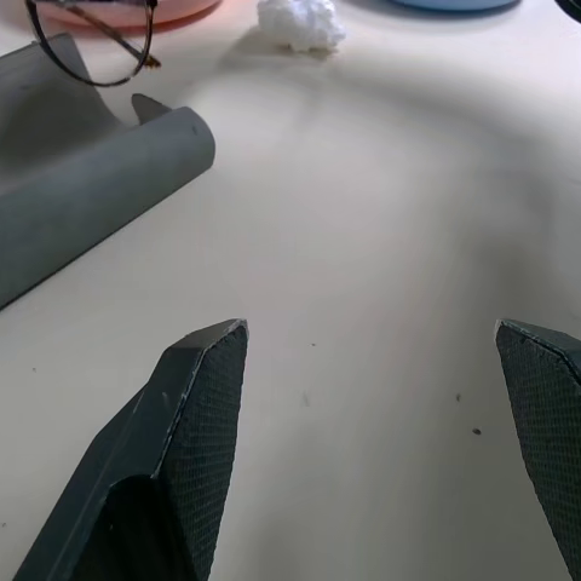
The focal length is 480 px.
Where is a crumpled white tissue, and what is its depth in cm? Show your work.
Position in the image: (300, 22)
Edge pixels: (259, 27), (340, 27)
Size in pixels = 340 - 259 = 81 px
Physical size ≈ 6.0 cm
Depth = focal length * physical size / size in pixels = 480 * 6.0 / 81 = 35.6 cm
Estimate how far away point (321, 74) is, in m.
0.329
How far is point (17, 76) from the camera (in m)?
0.249
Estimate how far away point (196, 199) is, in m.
0.242
